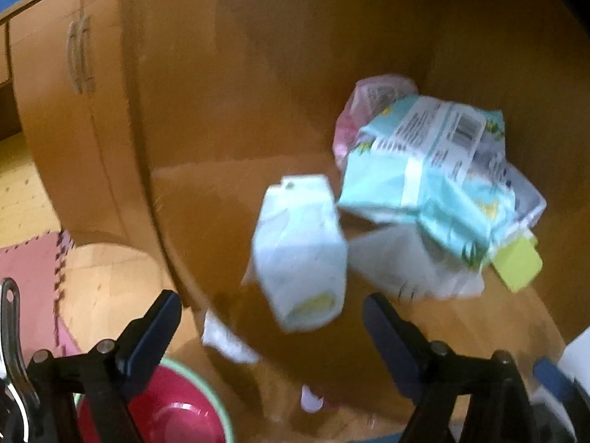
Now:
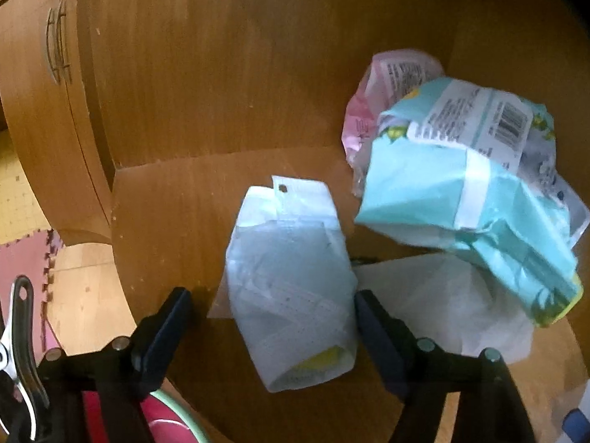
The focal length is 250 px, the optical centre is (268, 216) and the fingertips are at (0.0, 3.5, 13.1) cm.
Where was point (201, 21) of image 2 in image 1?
[225, 56]
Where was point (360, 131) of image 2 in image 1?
[347, 140]
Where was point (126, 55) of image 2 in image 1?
[165, 80]
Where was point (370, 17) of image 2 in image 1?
[360, 45]
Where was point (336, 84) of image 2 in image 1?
[331, 101]
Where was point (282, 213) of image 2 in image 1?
[290, 203]
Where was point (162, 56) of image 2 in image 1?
[194, 82]
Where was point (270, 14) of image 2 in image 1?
[277, 52]
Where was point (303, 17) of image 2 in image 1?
[304, 51]
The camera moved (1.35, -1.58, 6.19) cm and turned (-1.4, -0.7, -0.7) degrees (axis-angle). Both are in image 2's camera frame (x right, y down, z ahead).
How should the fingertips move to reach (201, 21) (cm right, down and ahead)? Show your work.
Match in image 1: (225, 56)
Lens distortion: too large to triangulate
Depth by eye ≈ 14.3 cm
Right of the camera ≈ -5.1 cm
Down from the camera ≈ -14.8 cm
Offset = (right, down, depth) - fingertips = (-5.1, -14.8, 14.3) - (0.0, 3.5, 13.1) = (-5.1, -18.3, 1.2) cm
Between the fingers? no
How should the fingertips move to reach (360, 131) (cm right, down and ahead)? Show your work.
Match in image 1: (347, 140)
Lens distortion: small
With the camera's turn undone = (347, 140) rotated by (1.4, 0.7, 0.7) degrees = (352, 134)
Parallax in x = 352 - 360 = -8 px, too small to triangulate
Depth by eye ≈ 21.2 cm
Right of the camera ≈ 8.6 cm
Down from the camera ≈ -7.9 cm
Offset = (right, down, depth) - fingertips = (8.6, -7.9, 21.2) - (0.0, 3.5, 13.1) = (8.6, -11.4, 8.1) cm
Between the fingers? no
